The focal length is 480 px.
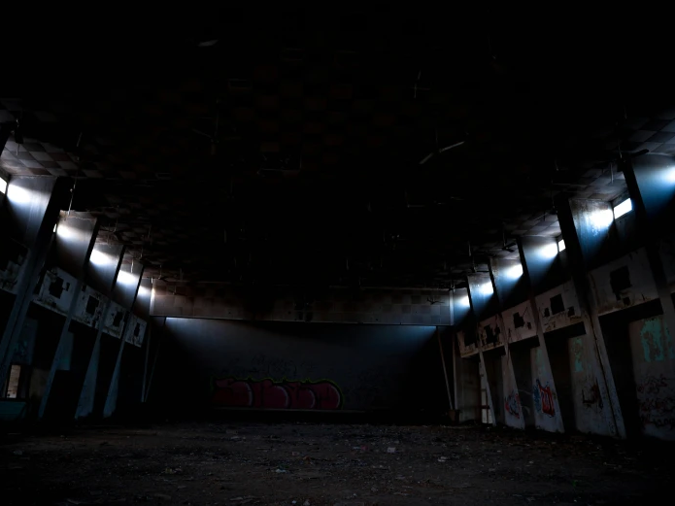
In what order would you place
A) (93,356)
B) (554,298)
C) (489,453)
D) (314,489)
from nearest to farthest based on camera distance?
(314,489), (489,453), (554,298), (93,356)

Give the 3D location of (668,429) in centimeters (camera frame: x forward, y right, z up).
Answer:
(1242, 834, -446)

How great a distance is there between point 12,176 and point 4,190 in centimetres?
51

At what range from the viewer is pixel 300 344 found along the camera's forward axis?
28361mm

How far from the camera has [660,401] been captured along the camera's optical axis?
12785mm

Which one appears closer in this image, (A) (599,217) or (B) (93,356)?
(A) (599,217)

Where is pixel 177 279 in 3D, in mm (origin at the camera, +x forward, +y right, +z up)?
(25643, -8660, -1418)

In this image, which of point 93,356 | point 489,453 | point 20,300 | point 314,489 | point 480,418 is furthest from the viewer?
point 480,418

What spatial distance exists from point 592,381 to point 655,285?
5173 millimetres

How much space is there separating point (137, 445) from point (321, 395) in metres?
17.4

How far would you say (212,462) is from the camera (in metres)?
8.64

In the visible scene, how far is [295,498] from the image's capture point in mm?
5731

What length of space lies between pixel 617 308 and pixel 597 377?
2.31m

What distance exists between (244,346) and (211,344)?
1.95 metres

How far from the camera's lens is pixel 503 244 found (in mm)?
19453

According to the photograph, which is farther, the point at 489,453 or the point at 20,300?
the point at 20,300

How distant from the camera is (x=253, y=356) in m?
28.0

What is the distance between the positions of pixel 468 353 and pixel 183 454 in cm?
1862

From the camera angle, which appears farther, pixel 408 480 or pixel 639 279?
pixel 639 279

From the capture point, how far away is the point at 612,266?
1356cm

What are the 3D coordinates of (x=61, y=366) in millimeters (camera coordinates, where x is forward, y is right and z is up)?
(18681, -10947, -4511)

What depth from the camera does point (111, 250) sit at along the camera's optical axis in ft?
66.9

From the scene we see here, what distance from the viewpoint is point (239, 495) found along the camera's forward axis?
19.1 feet
